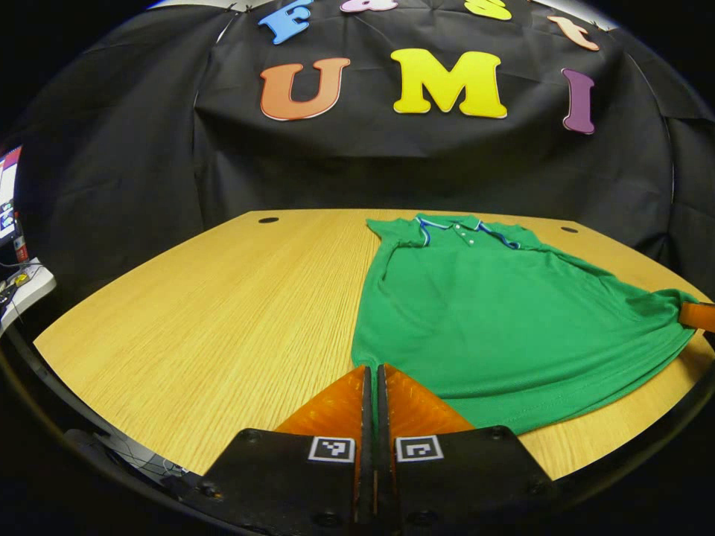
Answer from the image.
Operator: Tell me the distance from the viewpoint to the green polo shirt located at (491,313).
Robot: 21.5 cm
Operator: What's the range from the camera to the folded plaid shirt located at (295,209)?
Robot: Can't see any folded plaid shirt
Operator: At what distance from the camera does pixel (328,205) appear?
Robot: 68.7 cm
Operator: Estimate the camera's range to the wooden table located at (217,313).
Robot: 22.7 cm
